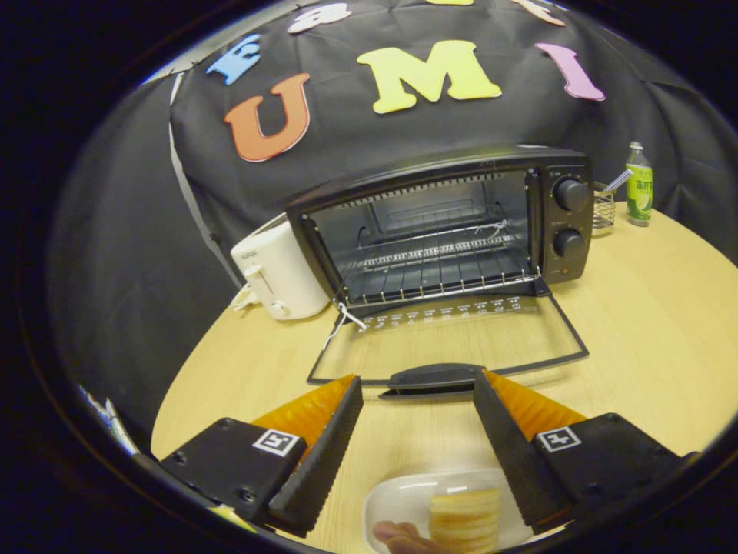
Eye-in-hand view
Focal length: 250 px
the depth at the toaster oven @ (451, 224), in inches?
About 15.1 in.
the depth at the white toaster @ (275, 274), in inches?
About 12.8 in.
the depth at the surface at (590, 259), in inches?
About 10.3 in.
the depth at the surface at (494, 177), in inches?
About 7.3 in.
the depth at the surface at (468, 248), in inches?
About 12.6 in.
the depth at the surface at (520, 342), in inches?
About 8.3 in.
